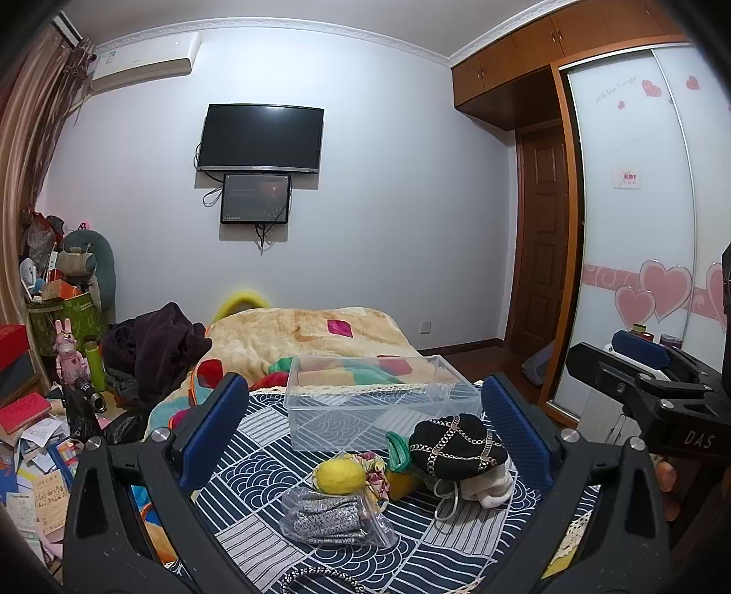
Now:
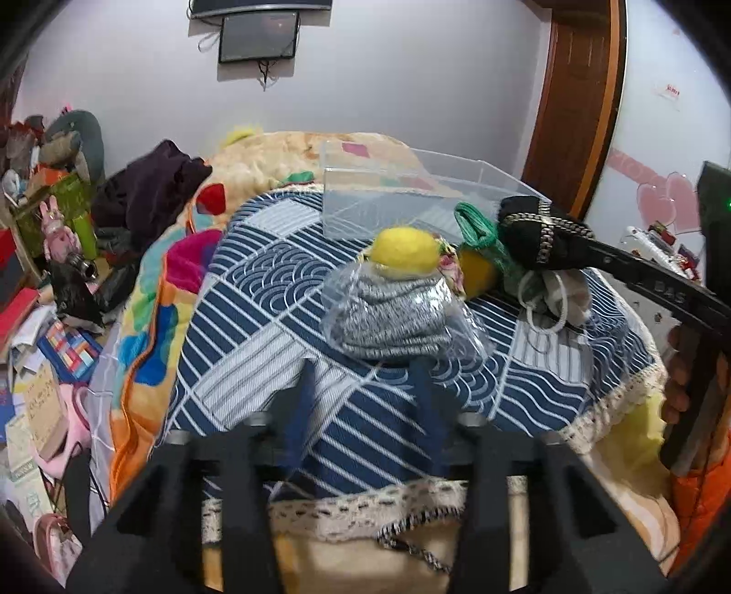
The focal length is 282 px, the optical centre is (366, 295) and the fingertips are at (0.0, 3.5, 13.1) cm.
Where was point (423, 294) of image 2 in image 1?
[345, 509]
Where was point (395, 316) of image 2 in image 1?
[326, 521]
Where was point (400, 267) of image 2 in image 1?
[332, 490]
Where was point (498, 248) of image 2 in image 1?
[413, 467]
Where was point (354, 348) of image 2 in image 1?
[301, 537]
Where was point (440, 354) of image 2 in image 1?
[360, 543]
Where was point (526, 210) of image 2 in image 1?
[426, 442]
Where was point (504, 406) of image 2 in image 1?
[402, 576]
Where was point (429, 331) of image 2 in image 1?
[348, 530]
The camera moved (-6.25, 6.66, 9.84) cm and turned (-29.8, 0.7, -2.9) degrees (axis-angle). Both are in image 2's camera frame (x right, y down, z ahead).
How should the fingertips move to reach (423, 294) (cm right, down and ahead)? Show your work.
Same point in image 1: (345, 509)
Lens distortion: too large to triangulate
Estimated depth: about 16.7 cm
Right of the camera = (x - centre x) * depth / focal length = (423 - 366) * 16.7 / 282 = 3.4 cm
Down from the camera = (y - centre y) * depth / focal length = (294 - 295) * 16.7 / 282 = -0.1 cm
From the fingertips = (right, down, depth) - fingertips = (3.4, -0.1, 16.7) - (0.0, 3.5, 13.1) = (3.4, -3.6, 3.6) cm
Would closing now pinch that exact spot? no
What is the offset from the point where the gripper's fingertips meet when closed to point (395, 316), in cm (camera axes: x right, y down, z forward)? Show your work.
Same point in image 1: (326, 521)
Lens distortion: too large to triangulate
Estimated depth: about 16.1 cm
Right of the camera = (x - centre x) * depth / focal length = (395 - 366) * 16.1 / 282 = 1.7 cm
Down from the camera = (y - centre y) * depth / focal length = (316 - 295) * 16.1 / 282 = 1.2 cm
From the fingertips = (right, down, depth) - fingertips = (1.7, 1.2, 16.1) - (0.0, 3.5, 13.1) = (1.7, -2.3, 3.0) cm
Would closing now pinch that exact spot? no
